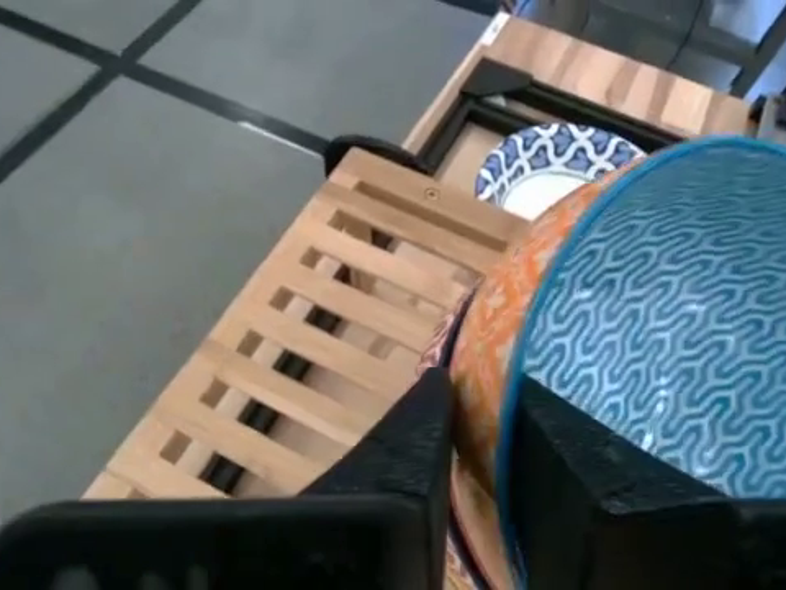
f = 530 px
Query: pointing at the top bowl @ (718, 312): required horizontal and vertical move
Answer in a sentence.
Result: I'd say 2.8 inches to the right and 0.1 inches up.
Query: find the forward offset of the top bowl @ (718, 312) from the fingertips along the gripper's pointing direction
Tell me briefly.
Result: 1.5 inches forward.
